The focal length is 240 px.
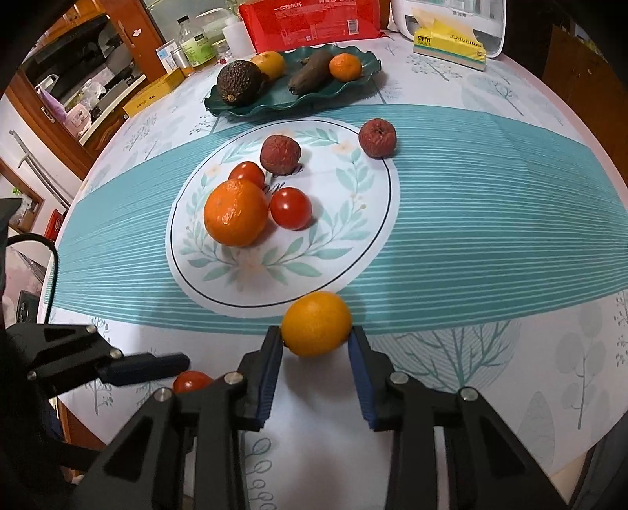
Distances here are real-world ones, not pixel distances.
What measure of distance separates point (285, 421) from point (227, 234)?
0.117 metres

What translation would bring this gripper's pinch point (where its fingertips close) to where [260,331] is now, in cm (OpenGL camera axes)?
(-3.4, -0.1, -1.0)

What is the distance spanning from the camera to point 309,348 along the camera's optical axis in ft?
0.353

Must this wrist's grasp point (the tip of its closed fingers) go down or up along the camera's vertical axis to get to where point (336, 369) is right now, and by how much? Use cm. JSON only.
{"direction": "down", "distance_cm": 1.8}

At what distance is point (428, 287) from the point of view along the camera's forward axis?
0.429ft

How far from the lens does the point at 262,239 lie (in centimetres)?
16.4

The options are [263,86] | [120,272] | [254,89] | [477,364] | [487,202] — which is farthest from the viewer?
[263,86]

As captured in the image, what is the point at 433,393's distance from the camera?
70 mm

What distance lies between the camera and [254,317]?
5.65 inches

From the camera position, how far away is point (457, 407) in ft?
0.202

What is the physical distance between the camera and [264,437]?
0.373 ft

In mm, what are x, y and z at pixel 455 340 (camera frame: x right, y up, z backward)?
(80, -40, -116)

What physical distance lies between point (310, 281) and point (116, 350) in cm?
13.0

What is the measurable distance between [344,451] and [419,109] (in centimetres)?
30.1

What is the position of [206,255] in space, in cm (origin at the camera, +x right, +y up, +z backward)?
(-8.3, 1.1, -16.9)

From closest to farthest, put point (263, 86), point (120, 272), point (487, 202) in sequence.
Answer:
point (487, 202)
point (120, 272)
point (263, 86)

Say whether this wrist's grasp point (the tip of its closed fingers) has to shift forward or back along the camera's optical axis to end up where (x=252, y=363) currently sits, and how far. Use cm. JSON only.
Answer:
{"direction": "back", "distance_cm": 4.1}

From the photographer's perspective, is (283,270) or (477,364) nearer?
(477,364)

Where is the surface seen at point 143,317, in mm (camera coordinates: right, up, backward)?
(-143, -40, -160)

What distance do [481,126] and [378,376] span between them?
0.263 m

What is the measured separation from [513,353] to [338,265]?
0.128 m

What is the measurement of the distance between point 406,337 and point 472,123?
233 millimetres

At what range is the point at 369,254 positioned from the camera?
0.145 metres

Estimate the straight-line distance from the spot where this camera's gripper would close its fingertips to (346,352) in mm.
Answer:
19

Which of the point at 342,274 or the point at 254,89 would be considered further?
the point at 254,89

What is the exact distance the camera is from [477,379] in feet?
0.340
